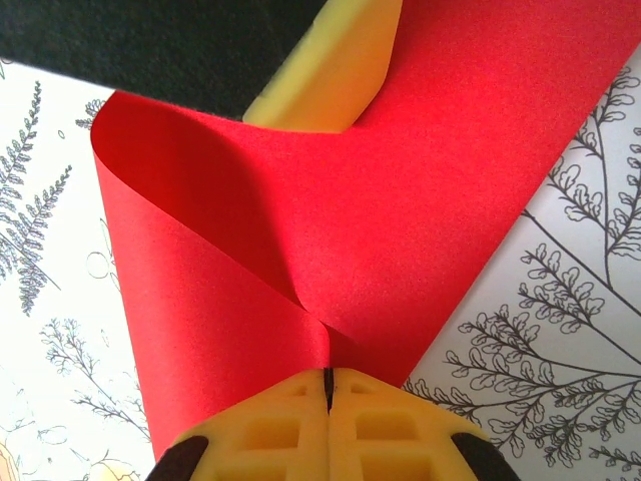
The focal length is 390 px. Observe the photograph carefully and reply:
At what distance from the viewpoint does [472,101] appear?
0.08 meters

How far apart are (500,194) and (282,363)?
0.206 feet

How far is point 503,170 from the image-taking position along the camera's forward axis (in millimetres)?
82

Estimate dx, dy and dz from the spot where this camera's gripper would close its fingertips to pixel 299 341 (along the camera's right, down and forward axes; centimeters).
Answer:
(-0.7, -1.1, 0.1)

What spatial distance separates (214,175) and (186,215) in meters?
0.01

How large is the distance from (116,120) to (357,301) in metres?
0.07

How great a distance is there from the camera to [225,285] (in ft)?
0.32

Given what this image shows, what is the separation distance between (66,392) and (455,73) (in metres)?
0.14

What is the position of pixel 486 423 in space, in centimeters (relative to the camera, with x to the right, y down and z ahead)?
(3.7, 4.1, 8.7)

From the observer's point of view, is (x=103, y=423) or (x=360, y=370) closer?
(x=360, y=370)

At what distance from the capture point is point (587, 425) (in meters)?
0.08

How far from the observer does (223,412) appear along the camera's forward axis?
0.07 metres

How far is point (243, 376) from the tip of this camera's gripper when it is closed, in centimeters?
2.1

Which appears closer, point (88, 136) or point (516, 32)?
point (516, 32)

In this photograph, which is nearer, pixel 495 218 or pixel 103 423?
pixel 495 218

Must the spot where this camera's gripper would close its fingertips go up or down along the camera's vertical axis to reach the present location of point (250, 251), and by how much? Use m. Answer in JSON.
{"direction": "up", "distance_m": 0.033}

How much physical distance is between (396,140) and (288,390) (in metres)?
0.06

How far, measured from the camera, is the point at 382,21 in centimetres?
6.2

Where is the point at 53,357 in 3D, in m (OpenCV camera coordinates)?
(-0.084, 0.036, 0.120)

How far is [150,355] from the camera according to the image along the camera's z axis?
10.2cm

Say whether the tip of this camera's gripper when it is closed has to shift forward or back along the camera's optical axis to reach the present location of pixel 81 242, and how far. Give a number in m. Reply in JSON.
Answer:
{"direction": "forward", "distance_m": 0.022}

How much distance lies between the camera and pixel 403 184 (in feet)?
0.28

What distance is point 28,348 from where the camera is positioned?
0.12 m

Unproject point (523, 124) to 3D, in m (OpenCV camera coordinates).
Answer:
(0.041, -0.024, 0.080)

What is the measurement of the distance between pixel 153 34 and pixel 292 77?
1.8cm
